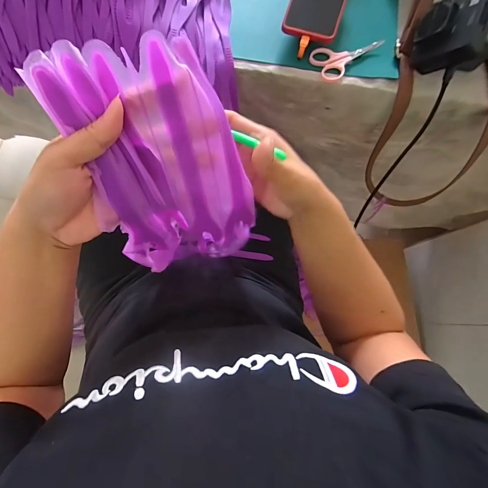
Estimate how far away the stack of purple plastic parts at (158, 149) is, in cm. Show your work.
Opposite edges: (28, 55), (271, 258)
Actual span across the line of sight ≈ 29.3 cm
Apparent span = sqrt((271 - 28)^2 + (258 - 55)^2) = 317 px
Focal length ≈ 290 px
Distance = focal length * actual span / apparent span = 290 * 29.3 / 317 = 26.8 cm
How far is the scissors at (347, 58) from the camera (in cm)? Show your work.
Opposite edges: (309, 55), (380, 46)
Actual span across the line of sight ≈ 10.6 cm
Apparent span = sqrt((380 - 309)^2 + (55 - 46)^2) = 72 px
Distance = focal length * actual span / apparent span = 290 * 10.6 / 72 = 42.7 cm
